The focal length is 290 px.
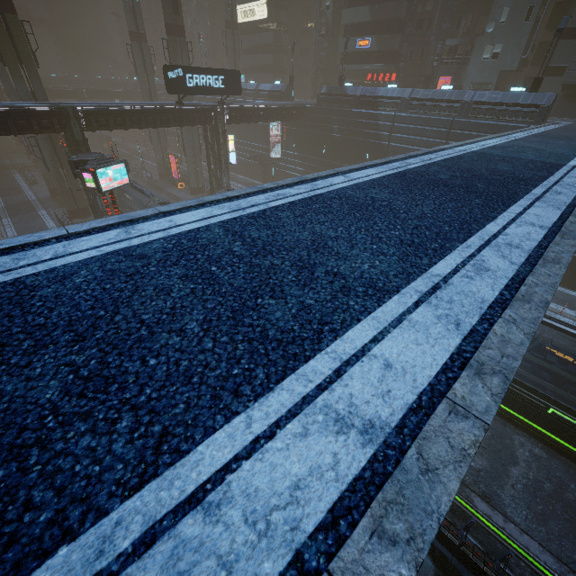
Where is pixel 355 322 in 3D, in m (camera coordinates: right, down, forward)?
(0.61, 0.31, 2.57)

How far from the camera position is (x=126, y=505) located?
141 centimetres

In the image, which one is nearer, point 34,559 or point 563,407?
point 34,559

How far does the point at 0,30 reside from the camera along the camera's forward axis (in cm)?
2470

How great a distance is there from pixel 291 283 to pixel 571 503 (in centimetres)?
1882

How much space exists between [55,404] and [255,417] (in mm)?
1275

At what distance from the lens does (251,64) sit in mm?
56688

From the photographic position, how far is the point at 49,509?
1.38 meters

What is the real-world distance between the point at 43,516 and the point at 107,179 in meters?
21.7

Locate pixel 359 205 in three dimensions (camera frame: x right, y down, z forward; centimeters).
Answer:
(128, -148, 517)

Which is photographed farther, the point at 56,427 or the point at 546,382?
the point at 546,382

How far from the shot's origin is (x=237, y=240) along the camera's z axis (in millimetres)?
3840

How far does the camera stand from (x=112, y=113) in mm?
24234

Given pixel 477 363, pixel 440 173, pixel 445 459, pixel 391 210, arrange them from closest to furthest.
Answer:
pixel 445 459, pixel 477 363, pixel 391 210, pixel 440 173

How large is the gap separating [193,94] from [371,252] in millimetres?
29486

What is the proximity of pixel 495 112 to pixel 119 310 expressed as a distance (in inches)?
1306

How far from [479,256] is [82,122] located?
3122 centimetres

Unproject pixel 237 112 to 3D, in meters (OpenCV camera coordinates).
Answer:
(-5.62, -19.45, 31.84)

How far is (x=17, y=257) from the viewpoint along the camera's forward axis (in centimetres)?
329

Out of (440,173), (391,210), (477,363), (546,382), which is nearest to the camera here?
(477,363)

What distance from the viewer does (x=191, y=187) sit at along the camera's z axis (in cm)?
4247

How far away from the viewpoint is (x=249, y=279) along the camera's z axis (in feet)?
10.1

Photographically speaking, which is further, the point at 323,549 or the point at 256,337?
the point at 256,337
